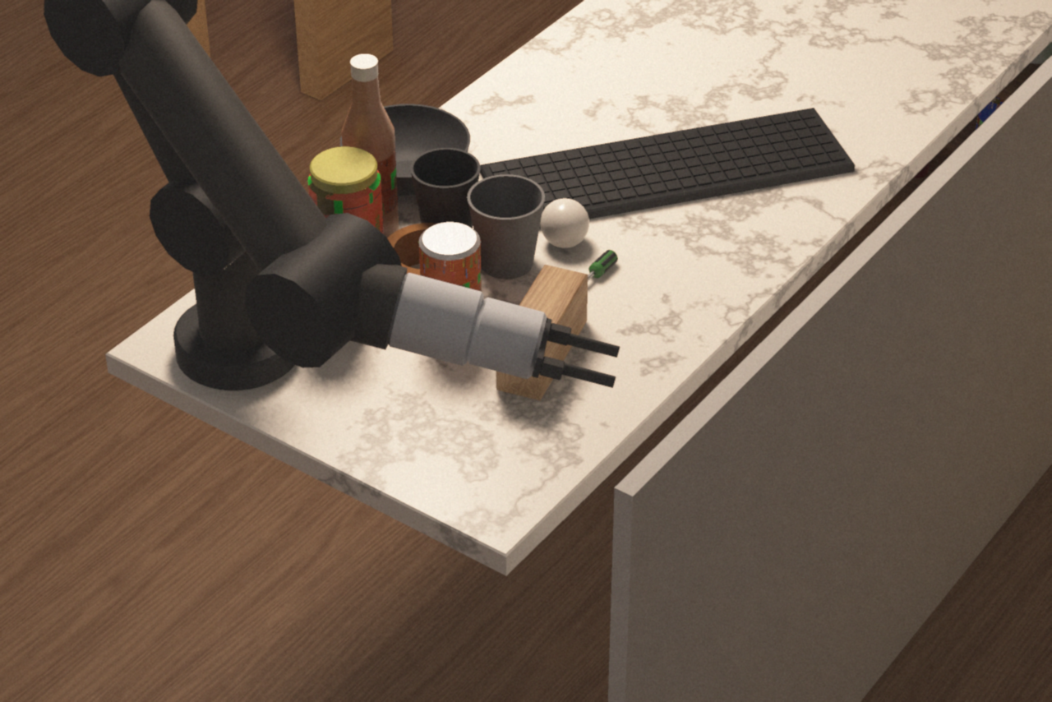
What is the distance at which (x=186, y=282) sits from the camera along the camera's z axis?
3.605m

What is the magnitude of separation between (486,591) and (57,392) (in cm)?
76.7

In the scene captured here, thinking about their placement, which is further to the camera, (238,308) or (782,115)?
(782,115)

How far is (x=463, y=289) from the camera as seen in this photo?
215.9cm

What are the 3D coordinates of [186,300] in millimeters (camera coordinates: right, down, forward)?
(-382, -57, 2569)

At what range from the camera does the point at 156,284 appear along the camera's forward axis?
3.600m

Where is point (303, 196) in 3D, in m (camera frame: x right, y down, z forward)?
(-0.212, -0.147, 2.181)

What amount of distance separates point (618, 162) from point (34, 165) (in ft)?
4.763

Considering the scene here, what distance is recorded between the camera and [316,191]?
2514 mm

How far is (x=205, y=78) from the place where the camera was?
2.217 m

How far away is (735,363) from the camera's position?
3446 millimetres

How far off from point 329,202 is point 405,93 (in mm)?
1546

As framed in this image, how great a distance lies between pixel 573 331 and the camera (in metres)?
2.493

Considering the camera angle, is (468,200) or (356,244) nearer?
(356,244)

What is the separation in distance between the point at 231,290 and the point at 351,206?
19.1cm

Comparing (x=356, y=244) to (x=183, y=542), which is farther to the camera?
(x=183, y=542)

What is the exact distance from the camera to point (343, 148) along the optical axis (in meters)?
2.547
